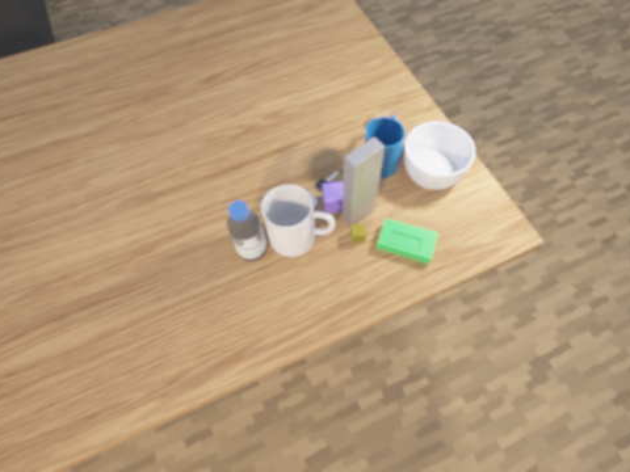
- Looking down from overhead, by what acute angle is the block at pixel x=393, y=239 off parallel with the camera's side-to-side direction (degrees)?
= 20
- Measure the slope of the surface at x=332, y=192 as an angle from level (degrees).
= 0
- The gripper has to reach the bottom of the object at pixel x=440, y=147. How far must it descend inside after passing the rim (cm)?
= 6.4
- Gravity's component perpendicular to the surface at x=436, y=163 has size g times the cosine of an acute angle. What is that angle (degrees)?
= 0
